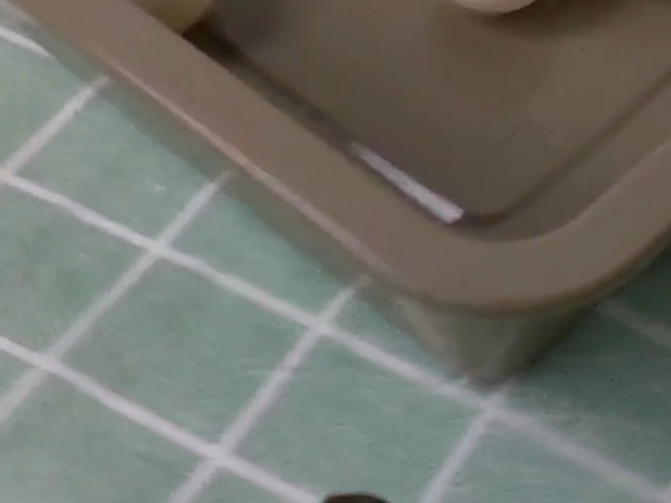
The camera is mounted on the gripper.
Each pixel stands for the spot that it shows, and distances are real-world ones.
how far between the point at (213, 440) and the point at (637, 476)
0.100 m
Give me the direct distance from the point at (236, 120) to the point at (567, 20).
0.174 m
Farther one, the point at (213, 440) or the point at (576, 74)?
the point at (576, 74)
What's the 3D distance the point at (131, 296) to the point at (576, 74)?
0.140 m
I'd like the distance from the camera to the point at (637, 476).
0.326 m
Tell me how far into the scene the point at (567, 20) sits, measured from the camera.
0.414 m
